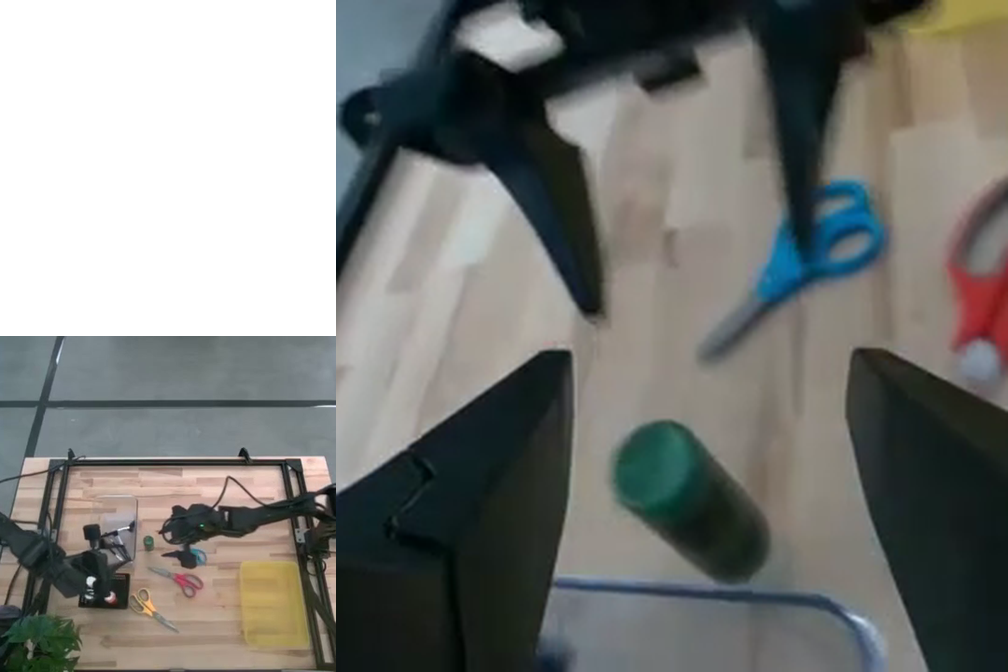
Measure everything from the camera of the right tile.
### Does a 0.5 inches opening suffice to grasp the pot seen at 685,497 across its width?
no

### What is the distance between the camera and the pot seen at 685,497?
255 millimetres

